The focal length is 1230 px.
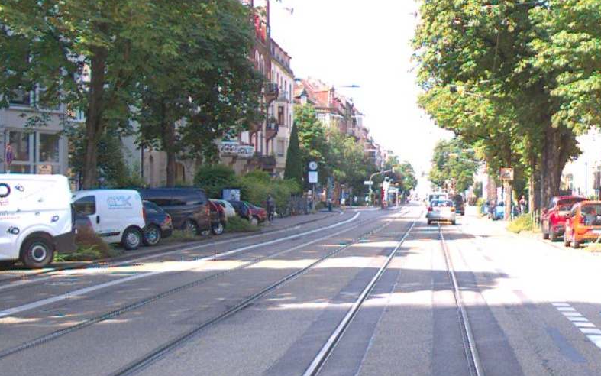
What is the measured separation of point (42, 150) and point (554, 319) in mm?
44638

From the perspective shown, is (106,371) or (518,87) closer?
(106,371)

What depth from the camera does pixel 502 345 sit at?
12.5 metres

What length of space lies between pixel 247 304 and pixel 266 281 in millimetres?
4328

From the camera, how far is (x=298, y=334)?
13.6m

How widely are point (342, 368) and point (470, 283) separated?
10.7 m

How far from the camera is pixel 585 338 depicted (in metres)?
13.4

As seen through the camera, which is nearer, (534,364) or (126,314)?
(534,364)

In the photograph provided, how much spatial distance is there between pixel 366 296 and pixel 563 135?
37.8 metres

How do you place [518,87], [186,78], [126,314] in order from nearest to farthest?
[126,314]
[186,78]
[518,87]

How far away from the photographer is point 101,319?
50.9ft

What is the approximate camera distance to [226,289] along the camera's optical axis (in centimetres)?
2012

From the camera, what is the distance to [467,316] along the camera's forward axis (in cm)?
1524

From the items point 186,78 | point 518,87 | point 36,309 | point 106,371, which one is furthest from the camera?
point 518,87

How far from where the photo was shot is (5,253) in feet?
89.5

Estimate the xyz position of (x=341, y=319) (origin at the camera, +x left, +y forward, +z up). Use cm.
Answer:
(-51, 1516, -153)

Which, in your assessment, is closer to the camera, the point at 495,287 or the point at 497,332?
the point at 497,332

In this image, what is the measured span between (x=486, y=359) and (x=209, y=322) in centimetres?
445

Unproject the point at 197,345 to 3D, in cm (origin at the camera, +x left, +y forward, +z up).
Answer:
(102, 1257, -151)

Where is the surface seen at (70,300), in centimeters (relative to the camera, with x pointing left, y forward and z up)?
(329, 1844, -155)

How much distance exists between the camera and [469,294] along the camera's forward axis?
18926 mm

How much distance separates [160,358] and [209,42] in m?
40.4

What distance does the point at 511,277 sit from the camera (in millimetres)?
23045
